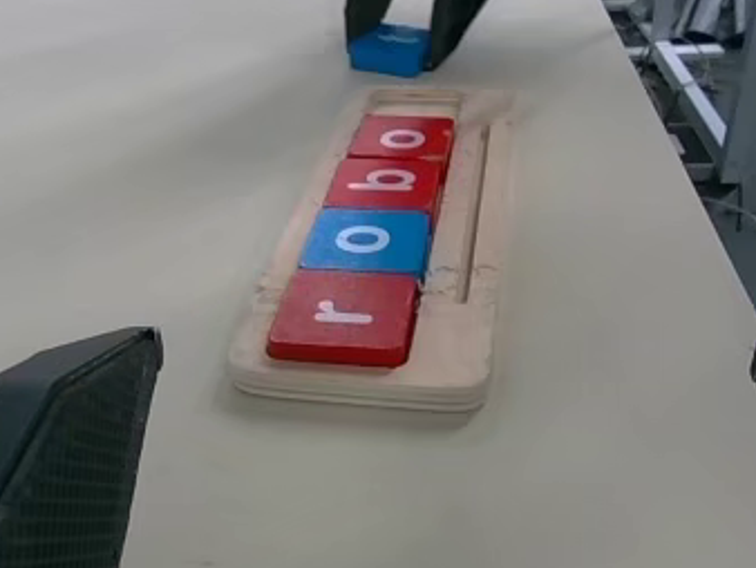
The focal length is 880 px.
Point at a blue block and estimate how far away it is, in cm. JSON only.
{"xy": [383, 242], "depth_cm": 22.4}
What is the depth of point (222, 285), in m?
0.232
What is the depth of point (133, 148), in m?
0.299
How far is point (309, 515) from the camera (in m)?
0.166
